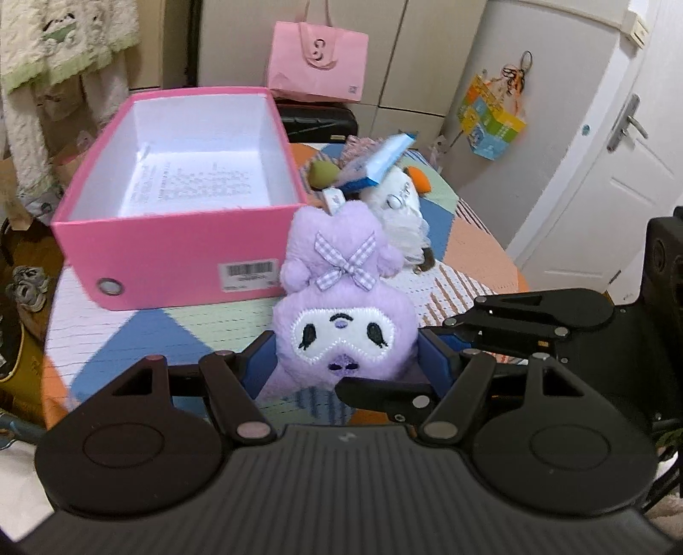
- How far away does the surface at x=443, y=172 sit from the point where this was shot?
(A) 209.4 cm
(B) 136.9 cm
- (B) 136.9 cm
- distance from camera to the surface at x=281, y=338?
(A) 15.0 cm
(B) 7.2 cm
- (A) 15.0 cm
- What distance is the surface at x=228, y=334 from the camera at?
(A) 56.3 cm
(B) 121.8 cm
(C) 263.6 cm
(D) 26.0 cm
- (D) 26.0 cm
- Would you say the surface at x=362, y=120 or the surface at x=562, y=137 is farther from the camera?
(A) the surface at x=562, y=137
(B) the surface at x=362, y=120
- (B) the surface at x=362, y=120
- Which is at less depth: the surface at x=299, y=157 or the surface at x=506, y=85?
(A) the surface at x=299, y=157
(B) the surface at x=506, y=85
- (A) the surface at x=299, y=157
